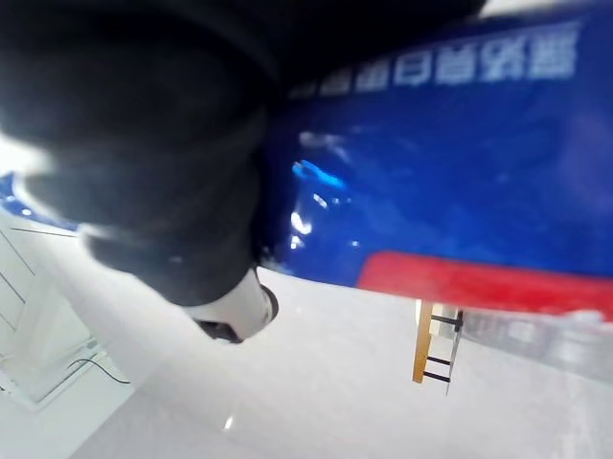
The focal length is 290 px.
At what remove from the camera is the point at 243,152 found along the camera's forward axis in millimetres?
59

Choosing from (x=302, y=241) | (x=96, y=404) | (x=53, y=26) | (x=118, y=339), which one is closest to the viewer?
(x=53, y=26)

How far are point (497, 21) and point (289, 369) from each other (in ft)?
2.706

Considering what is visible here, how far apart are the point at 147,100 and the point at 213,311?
5.7cm

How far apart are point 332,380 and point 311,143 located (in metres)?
0.751

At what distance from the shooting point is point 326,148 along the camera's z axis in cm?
6.5

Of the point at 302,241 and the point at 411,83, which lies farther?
the point at 302,241

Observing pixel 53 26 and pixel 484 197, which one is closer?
pixel 53 26

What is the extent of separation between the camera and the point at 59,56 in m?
0.036

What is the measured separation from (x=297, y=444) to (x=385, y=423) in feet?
1.467

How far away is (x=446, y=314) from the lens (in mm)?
372

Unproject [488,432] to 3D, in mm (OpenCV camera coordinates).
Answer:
(391, 399, 592)

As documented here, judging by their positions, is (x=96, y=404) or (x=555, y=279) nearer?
(x=555, y=279)

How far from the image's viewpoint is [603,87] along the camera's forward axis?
43 millimetres

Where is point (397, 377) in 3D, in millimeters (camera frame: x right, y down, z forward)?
(207, 291, 612)

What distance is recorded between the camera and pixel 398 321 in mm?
538

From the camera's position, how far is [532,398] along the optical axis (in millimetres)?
500

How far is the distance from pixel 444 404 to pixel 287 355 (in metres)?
0.367

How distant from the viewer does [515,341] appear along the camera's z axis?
0.458 m

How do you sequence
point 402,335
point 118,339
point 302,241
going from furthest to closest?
point 118,339, point 402,335, point 302,241

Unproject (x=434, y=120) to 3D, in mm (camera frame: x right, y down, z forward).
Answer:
(25, -23, 54)

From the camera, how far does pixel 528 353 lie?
1.501ft
